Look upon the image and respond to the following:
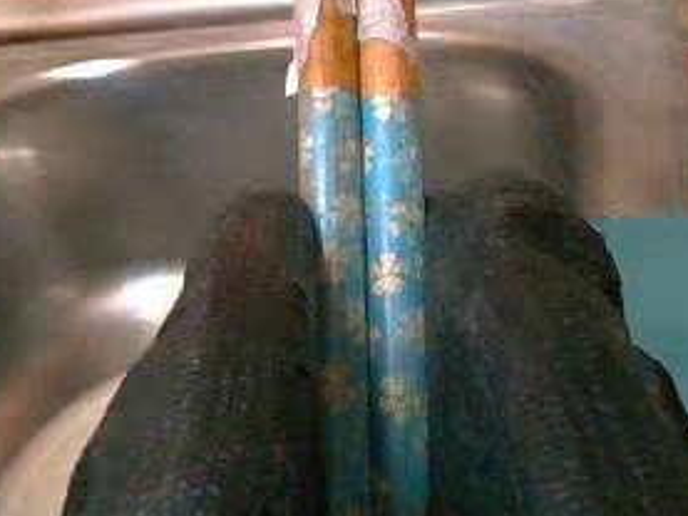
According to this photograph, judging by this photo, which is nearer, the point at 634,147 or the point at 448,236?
the point at 448,236

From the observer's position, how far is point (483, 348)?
7.3 cm

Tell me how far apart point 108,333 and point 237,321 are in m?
0.505

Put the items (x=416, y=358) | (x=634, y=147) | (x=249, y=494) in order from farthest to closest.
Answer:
(x=634, y=147)
(x=416, y=358)
(x=249, y=494)

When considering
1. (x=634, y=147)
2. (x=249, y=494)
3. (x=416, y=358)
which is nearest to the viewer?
(x=249, y=494)

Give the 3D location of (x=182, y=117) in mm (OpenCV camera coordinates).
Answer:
(-87, -75, 528)

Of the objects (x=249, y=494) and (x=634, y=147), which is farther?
(x=634, y=147)

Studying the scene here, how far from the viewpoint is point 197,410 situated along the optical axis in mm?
66

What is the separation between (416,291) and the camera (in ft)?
0.282

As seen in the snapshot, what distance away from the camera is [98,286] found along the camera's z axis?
0.568 metres

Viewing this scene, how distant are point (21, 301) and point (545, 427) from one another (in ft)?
1.705

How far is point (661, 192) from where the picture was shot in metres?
0.327

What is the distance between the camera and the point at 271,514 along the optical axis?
2.44 inches

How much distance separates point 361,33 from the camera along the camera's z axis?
0.095 metres

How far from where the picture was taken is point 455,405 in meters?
0.074

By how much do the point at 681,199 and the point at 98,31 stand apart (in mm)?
378

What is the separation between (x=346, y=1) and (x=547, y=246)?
3.1cm

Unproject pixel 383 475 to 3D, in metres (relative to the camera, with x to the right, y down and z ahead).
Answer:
(0.003, 0.017, 0.081)

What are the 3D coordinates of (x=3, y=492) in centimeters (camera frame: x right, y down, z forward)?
(-16.6, 11.3, 49.4)

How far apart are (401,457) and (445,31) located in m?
0.411

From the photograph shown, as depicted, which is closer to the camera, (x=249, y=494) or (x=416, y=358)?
(x=249, y=494)

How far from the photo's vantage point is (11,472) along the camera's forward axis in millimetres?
502
